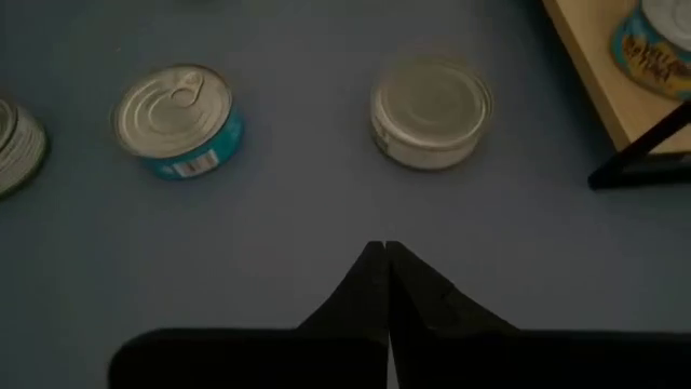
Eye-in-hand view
### Would a 0.051 metres slot accommodate the teal-labelled tin located at [175, 119] widthwise? Write 1 for yes and 0 for no.
0

